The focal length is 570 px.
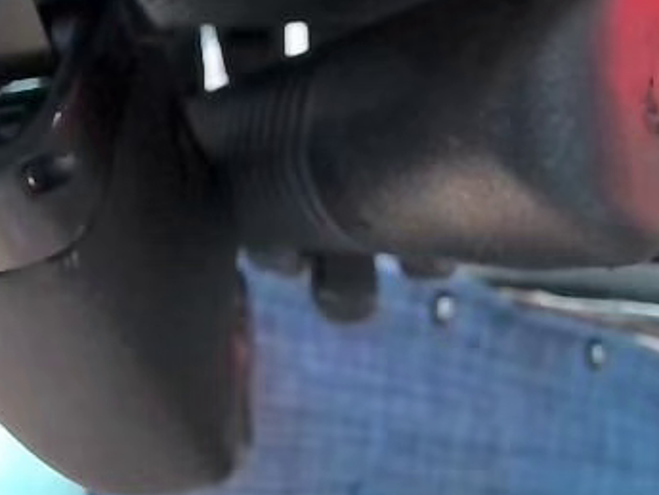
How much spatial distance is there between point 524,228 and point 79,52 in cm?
5.5

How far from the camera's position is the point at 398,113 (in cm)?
7.1

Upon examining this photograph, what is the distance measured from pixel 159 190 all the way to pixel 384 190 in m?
0.03

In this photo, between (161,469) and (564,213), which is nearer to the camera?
(564,213)

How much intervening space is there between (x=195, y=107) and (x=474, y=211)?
4.4 centimetres

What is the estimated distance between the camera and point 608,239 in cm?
6.8

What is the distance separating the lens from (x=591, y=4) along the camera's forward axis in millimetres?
63

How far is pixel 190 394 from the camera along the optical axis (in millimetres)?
88

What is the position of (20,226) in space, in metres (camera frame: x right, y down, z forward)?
(-0.035, -0.002, 0.062)

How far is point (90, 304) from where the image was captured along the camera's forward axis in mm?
71

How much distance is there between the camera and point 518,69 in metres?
0.06

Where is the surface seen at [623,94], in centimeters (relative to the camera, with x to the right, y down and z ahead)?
(3.1, -1.7, 6.5)

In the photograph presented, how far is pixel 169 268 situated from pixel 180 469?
36mm

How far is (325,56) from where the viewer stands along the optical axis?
0.08 meters

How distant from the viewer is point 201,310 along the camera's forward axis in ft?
0.28

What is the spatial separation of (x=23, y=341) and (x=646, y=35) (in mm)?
82

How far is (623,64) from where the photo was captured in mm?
65

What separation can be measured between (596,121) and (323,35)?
39 millimetres

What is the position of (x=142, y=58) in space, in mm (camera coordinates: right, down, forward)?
(-25, -25, 73)
